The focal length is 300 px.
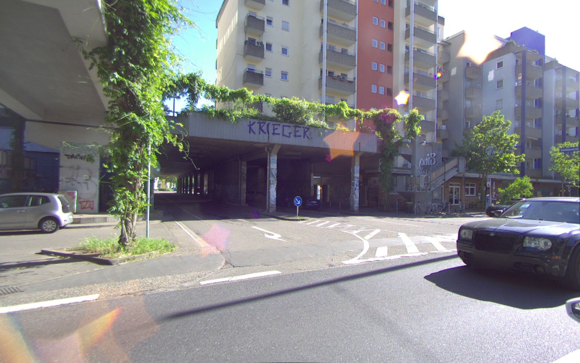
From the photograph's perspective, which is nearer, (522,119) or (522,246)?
(522,246)

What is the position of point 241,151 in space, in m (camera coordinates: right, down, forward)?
(-4.76, -2.89, 27.84)

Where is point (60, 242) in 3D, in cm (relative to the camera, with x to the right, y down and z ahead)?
(-685, 166, 881)

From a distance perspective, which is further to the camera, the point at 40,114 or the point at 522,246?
the point at 40,114

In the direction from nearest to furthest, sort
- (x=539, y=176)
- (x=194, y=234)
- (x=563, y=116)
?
1. (x=194, y=234)
2. (x=539, y=176)
3. (x=563, y=116)

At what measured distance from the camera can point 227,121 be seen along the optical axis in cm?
1949

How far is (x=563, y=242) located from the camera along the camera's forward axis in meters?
4.95

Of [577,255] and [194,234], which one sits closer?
[577,255]

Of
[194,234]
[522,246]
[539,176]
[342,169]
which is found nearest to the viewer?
[522,246]

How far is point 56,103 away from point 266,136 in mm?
11482

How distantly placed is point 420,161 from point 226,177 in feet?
66.6

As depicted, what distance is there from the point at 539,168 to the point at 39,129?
61.0m

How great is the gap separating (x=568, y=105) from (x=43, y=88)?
213 ft

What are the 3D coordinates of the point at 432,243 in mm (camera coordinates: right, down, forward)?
(4046, 1674, 8598)

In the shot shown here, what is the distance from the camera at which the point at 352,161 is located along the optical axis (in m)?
25.5

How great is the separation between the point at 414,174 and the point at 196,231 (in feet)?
69.0

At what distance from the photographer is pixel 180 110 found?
60.6ft

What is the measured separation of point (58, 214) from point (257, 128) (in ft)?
39.9

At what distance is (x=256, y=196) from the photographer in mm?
40848

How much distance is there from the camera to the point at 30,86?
37.6ft

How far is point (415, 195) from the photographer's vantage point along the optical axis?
87.0 ft

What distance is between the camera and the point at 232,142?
2235 cm

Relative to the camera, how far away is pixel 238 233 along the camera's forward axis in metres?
10.9
